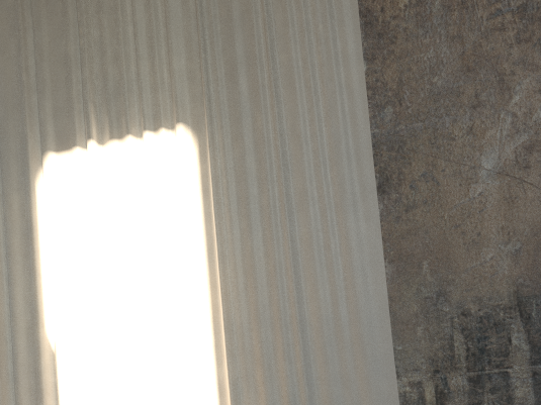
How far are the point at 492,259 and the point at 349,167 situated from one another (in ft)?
5.18

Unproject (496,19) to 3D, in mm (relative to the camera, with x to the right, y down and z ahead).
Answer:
(2037, -1628, 8687)

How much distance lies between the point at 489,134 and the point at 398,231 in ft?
3.85

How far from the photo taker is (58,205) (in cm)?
963

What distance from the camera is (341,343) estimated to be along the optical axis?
27.4ft

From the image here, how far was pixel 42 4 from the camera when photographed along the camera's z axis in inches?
400

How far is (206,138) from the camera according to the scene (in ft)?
30.3

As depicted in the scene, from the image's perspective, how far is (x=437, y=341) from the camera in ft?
27.0

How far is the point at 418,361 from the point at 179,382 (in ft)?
7.75

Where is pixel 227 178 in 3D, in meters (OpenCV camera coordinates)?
(-0.44, -0.24, 9.06)

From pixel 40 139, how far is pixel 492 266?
4956mm

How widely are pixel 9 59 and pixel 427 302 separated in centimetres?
540

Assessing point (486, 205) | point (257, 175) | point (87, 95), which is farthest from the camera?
point (87, 95)

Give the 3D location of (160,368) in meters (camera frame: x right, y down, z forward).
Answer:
(-1.12, 1.68, 8.94)

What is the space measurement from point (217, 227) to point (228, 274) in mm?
472

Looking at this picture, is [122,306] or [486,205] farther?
[122,306]

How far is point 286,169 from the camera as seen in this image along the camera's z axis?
29.1ft

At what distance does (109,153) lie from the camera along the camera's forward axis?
9545 millimetres

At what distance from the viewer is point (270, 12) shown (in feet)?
30.4

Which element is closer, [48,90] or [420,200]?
[420,200]

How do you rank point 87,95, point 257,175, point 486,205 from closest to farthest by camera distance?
point 486,205, point 257,175, point 87,95

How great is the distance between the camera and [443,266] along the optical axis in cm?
837

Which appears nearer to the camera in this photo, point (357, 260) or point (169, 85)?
point (357, 260)
